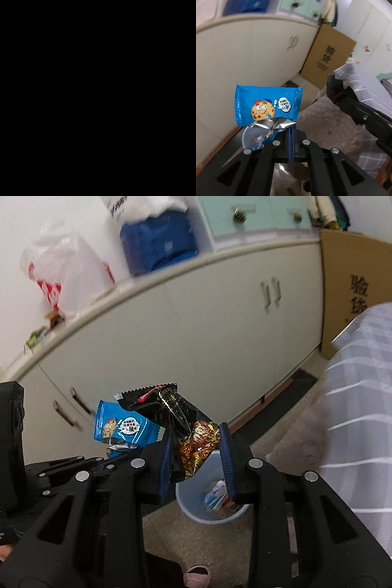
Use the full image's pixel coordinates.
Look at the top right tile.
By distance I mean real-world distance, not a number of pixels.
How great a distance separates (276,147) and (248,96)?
2.59 inches

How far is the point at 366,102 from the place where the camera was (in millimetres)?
175

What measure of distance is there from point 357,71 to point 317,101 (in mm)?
195

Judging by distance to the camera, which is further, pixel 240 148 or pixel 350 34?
pixel 350 34

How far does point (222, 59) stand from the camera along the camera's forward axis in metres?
0.251

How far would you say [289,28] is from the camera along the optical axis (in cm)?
47.0

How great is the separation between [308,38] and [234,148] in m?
1.222

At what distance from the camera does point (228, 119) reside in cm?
49.5

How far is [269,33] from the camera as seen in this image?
38.2 centimetres

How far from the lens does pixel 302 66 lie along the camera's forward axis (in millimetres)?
1284

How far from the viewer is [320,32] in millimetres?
843

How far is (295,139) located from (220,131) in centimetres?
64.9

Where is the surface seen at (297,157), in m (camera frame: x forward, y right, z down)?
(0.063, 0.003, 0.047)

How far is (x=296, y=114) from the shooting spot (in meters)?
0.116

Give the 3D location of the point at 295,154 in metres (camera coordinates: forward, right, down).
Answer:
(0.065, 0.002, 0.045)

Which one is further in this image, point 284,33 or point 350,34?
point 350,34

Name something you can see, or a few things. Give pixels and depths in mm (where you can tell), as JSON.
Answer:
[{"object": "pale blue trash bin", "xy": [248, 138]}, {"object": "blue cookie wrapper", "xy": [268, 108], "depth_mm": 99}, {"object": "cardboard box", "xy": [328, 59], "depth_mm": 1008}]

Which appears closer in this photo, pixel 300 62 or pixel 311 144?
pixel 311 144
